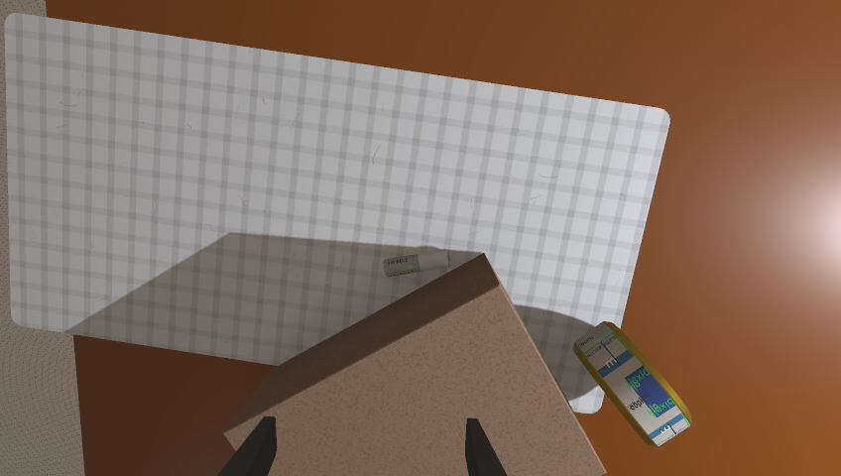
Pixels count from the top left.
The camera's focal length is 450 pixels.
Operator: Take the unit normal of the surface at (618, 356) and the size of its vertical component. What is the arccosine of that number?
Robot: 56 deg
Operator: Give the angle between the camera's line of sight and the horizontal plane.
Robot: 80 deg
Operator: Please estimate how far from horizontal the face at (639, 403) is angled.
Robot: 17 deg
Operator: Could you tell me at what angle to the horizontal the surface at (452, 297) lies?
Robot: 90 deg
